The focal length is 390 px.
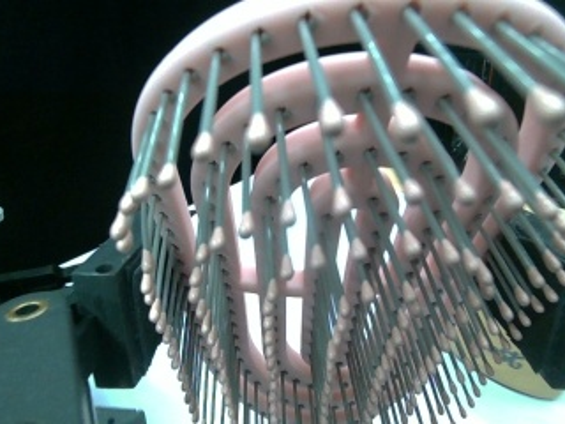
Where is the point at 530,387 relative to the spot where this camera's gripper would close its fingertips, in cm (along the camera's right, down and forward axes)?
(13.8, 10.1, 11.4)

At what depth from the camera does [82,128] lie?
959 millimetres

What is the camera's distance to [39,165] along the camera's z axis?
2.955 ft

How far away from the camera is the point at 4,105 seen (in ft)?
2.663

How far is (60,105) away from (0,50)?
151 mm

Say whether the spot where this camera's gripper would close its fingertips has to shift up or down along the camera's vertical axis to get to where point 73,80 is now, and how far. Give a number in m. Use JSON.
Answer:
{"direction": "up", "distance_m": 0.314}

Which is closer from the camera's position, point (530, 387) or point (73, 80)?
point (530, 387)

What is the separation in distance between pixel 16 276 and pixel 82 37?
864 millimetres

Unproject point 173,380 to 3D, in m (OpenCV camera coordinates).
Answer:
(-0.077, 0.121, 0.277)

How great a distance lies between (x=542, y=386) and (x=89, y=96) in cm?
103.6

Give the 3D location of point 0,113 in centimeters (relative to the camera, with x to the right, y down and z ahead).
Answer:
(-58.1, -20.3, 81.2)

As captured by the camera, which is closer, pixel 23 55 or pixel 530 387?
pixel 530 387

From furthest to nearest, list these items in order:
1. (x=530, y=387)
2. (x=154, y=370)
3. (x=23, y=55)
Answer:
(x=23, y=55) > (x=154, y=370) > (x=530, y=387)

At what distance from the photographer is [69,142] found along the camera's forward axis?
37.20 inches

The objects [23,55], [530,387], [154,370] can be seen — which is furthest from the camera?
[23,55]

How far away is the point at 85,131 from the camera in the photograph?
0.970 metres

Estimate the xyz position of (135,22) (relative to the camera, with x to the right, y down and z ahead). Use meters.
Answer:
(-0.376, -0.487, 0.994)

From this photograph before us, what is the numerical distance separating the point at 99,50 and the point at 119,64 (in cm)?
5.8

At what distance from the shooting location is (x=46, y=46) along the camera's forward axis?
0.846 metres

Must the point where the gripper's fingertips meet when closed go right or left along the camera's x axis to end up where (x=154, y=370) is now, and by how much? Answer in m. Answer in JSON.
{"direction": "left", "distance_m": 0.108}

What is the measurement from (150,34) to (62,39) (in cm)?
23.6

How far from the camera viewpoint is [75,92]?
92.3 centimetres

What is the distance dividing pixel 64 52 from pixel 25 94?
130mm

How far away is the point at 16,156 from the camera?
33.75 inches

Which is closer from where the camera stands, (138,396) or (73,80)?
(138,396)

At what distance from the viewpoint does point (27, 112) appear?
0.852m

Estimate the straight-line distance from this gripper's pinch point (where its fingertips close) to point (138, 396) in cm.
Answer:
22.7
